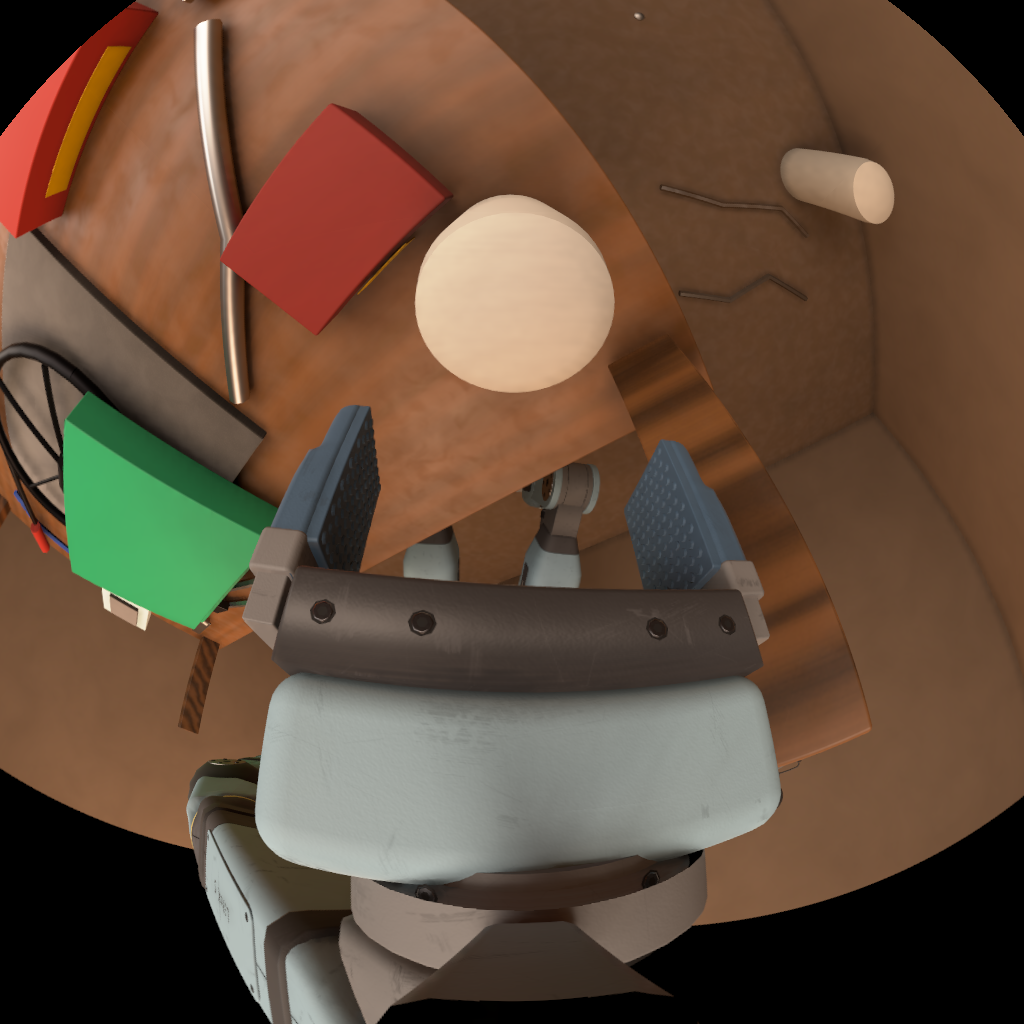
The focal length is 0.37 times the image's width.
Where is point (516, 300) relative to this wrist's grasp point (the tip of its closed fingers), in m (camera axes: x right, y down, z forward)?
(0.001, -0.064, 0.002)

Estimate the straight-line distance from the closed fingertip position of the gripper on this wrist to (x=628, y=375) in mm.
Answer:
193

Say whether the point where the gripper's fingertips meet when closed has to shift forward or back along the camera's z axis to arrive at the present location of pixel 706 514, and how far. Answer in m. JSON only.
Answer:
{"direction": "back", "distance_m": 0.031}

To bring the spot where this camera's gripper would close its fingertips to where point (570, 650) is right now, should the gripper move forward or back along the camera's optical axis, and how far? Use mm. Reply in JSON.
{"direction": "back", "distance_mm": 68}

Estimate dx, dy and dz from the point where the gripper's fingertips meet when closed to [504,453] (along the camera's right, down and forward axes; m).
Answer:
(-0.008, -0.041, 0.244)

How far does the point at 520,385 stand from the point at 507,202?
85 mm

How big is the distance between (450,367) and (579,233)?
8.1 centimetres

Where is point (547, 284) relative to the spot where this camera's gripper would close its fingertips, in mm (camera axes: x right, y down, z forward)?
(13, -69, -4)

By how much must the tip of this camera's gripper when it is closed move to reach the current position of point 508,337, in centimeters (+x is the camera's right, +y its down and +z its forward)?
(-0.2, -5.4, 1.4)

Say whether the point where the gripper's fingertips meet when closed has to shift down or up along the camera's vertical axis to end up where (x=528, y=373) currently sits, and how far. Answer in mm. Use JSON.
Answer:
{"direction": "up", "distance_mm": 43}

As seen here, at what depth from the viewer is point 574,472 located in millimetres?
912

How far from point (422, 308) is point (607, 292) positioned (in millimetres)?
76

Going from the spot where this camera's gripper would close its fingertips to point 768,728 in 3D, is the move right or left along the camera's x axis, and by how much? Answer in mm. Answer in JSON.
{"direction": "right", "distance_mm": 49}

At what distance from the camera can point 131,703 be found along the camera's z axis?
1039 mm

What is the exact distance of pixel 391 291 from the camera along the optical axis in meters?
0.245

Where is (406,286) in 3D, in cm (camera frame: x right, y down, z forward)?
(-7.9, -16.8, 24.4)

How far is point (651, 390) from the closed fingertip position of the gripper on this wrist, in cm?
17.1

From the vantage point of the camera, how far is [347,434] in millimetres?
100

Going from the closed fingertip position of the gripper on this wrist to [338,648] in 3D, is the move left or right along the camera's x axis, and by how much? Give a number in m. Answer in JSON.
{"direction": "left", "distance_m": 0.029}

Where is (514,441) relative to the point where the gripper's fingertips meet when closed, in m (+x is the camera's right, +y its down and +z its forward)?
(0.002, -0.051, 0.233)
